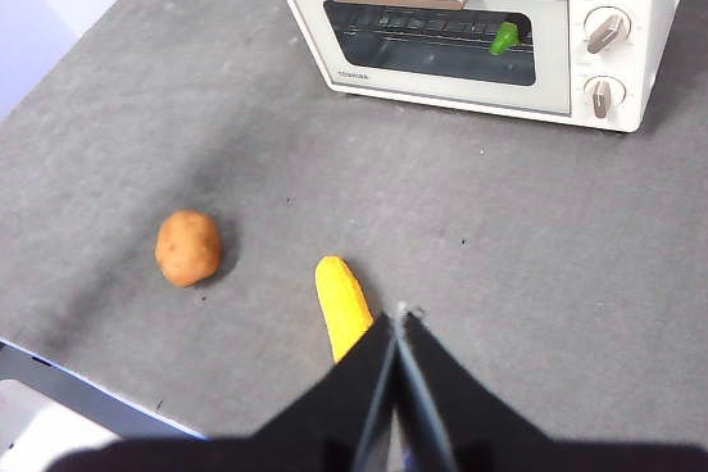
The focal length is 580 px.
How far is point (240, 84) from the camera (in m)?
0.80
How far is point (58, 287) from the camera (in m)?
0.67
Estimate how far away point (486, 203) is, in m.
0.59
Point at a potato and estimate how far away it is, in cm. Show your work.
Position in the image: (187, 249)
Opposite edges: (171, 214), (203, 277)
Apparent span = sqrt((203 - 171)**2 + (277 - 214)**2) = 71 px
Actual span ~ 7.8 cm
Distance = focal length * actual span / apparent span = 580 * 7.8 / 71 = 63.7 cm
